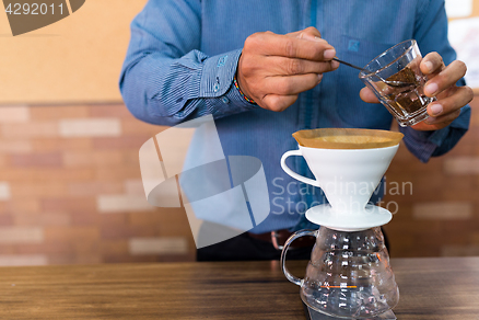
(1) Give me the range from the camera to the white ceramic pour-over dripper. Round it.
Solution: About 62 centimeters.
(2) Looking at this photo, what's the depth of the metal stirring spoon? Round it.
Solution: About 71 centimeters.
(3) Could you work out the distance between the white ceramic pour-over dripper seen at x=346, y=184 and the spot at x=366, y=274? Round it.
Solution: About 12 centimeters.
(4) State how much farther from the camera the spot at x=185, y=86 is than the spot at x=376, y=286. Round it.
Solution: About 19 centimeters.
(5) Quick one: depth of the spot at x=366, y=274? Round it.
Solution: About 65 centimeters.
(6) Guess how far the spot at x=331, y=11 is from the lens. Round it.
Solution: About 91 centimeters.
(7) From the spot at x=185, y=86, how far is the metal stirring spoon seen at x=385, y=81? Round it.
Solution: About 32 centimeters.
